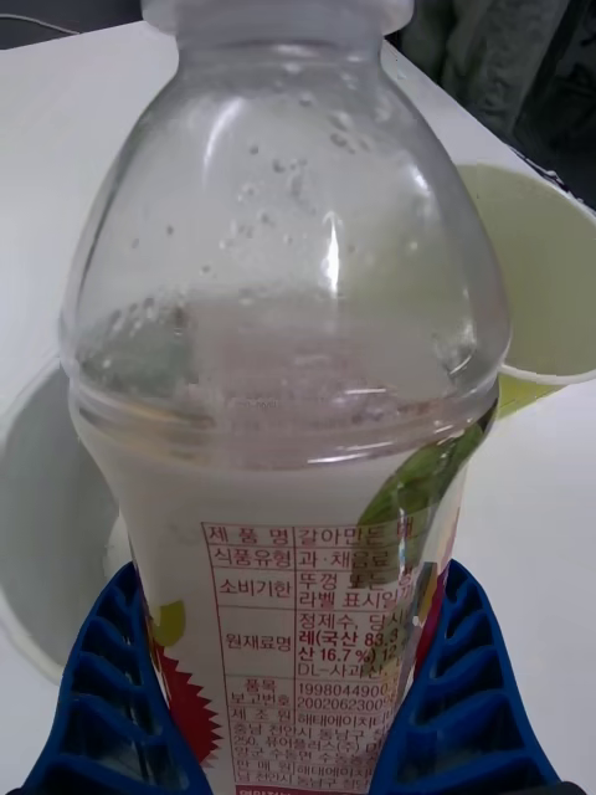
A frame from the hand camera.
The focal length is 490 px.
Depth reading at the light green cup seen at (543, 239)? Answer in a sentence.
The light green cup seen at (543, 239) has a depth from the camera of 42.0 cm.

